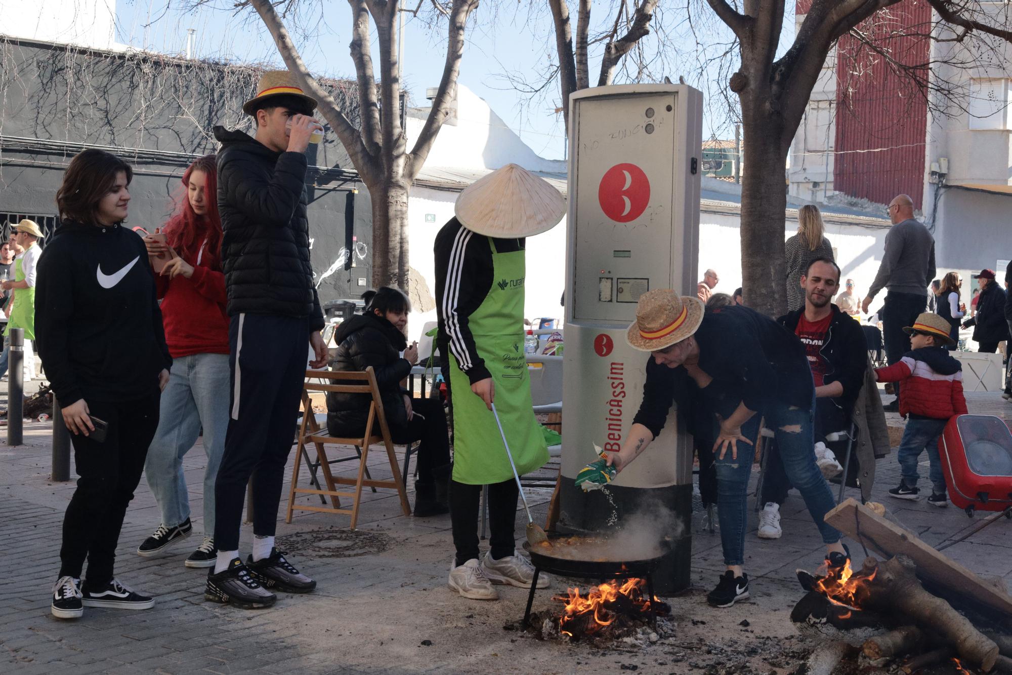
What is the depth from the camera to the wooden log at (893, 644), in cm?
371.5
